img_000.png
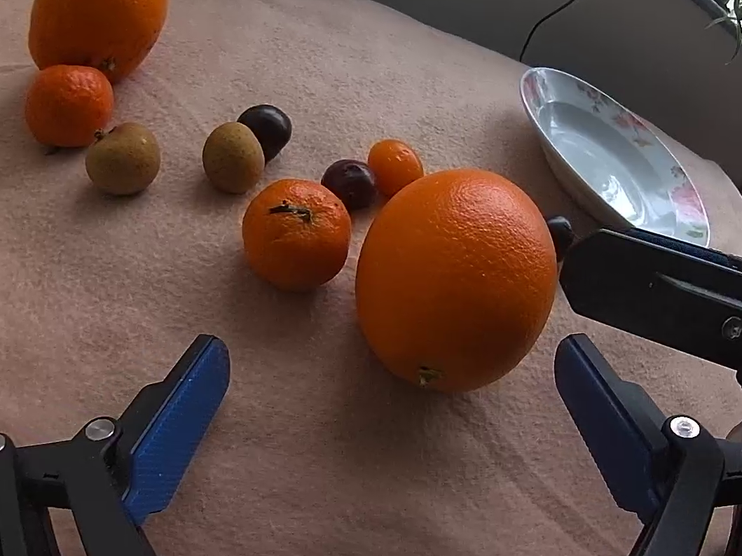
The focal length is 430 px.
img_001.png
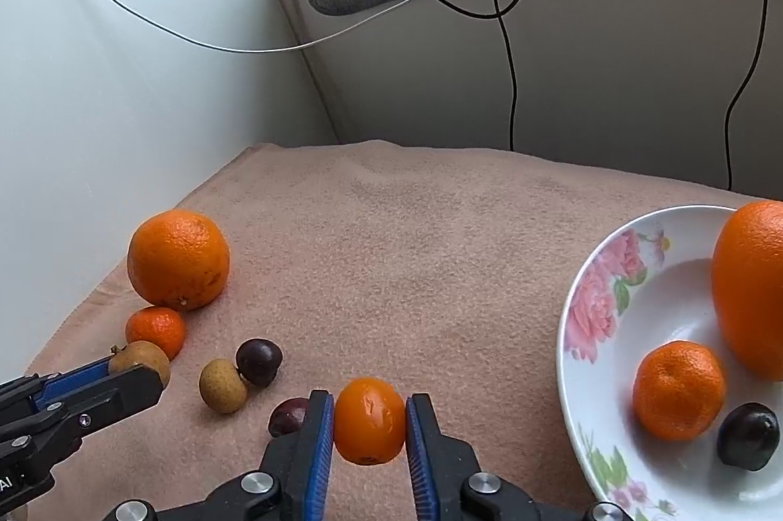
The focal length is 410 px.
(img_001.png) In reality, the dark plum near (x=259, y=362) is 25 mm wide.
